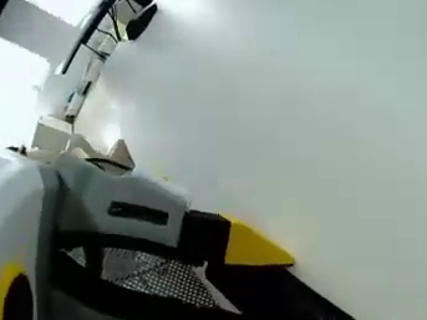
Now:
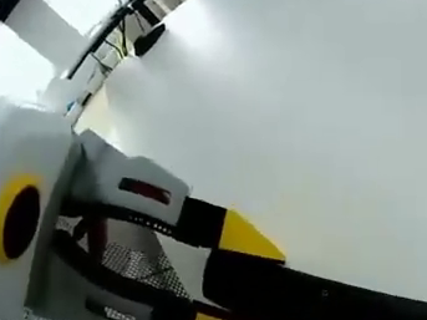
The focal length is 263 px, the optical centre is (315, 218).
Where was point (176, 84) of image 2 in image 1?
[171, 66]
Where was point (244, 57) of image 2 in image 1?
[241, 32]
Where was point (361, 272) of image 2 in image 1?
[380, 269]
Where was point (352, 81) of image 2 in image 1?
[362, 53]
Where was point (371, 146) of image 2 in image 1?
[387, 127]
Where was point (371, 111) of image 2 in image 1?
[385, 86]
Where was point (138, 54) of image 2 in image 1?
[132, 38]
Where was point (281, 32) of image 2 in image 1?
[280, 3]
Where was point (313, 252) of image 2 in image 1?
[327, 247]
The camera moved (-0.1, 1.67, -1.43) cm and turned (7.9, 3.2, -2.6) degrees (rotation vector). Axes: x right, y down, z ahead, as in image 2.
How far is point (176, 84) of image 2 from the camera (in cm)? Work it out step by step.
Match in image 1: (171, 66)
Lens distortion: too large to triangulate
Depth by eye ≈ 28.1 cm
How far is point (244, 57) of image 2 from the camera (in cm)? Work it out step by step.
Match in image 1: (241, 32)
Lens distortion: too large to triangulate
Depth by eye ≈ 24.9 cm
